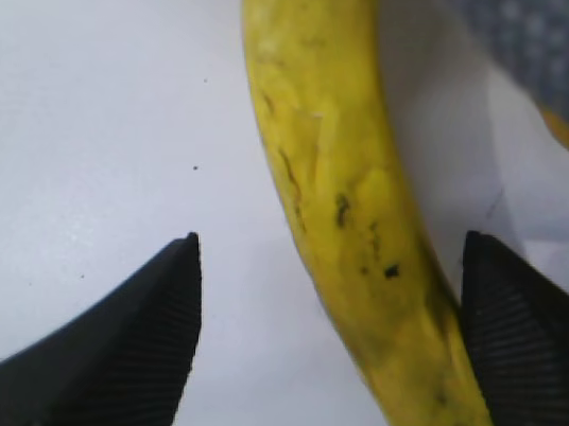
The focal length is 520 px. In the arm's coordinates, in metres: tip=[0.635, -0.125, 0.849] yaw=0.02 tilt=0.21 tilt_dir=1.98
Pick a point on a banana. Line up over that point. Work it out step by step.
Banana: pixel (412, 349)
Where the gripper would land: (328, 268)
Gap right in the image: about 0.019 m
Gap up in the image: about -0.011 m
Image right, in the arm's axes = (cos(yaw), sin(yaw)) = (cos(0.02), sin(0.02)) = (1.000, 0.020)
Image up, in the arm's axes = (-sin(yaw), cos(yaw)) = (-0.020, 1.000)
Move = gap right * image right + gap up * image up = 0.019 * (1.000, 0.020) + (-0.011) * (-0.020, 1.000) = (0.019, -0.011) m
Goal = tip + move = (0.635, -0.125) + (0.019, -0.011) = (0.654, -0.136) m
Length of the move = sqrt(0.019^2 + (-0.011)^2) = 0.022 m
Already lined up (within 0.02 m)? 0.022 >= 0.02, so no
